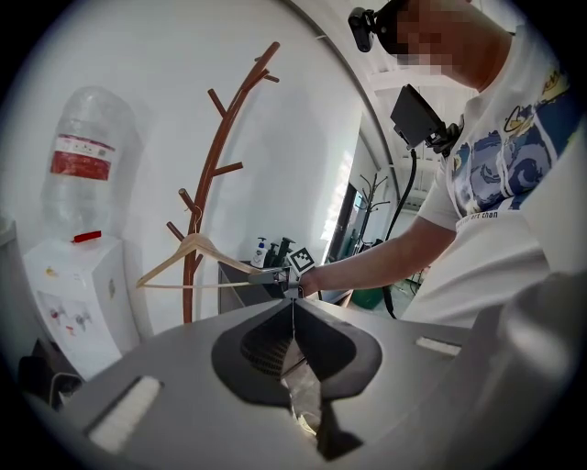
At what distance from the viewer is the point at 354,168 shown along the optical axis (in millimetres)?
1755

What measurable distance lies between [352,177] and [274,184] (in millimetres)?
1443

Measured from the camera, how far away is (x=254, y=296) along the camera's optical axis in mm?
489

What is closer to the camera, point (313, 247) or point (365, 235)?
point (313, 247)

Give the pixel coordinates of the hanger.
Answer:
(195,241)

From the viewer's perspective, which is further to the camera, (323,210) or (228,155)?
(323,210)

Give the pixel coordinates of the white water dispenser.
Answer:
(79, 295)

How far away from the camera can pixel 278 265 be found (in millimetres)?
887

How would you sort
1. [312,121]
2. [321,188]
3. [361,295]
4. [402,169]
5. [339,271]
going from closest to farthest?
[339,271] → [312,121] → [321,188] → [361,295] → [402,169]

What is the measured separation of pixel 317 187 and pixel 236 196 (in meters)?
0.641

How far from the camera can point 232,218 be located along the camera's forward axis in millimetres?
675

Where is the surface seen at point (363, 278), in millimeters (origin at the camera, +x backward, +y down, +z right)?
(-317, 114, 172)

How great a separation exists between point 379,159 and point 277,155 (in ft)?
7.767

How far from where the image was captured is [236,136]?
1.829ft

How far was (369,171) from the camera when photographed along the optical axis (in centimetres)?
214.3

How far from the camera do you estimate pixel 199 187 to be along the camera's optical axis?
12.61 inches

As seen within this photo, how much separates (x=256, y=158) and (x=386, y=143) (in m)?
2.303

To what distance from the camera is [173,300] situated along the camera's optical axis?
541mm

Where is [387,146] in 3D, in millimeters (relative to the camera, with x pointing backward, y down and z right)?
(-1837, -1456, 1549)
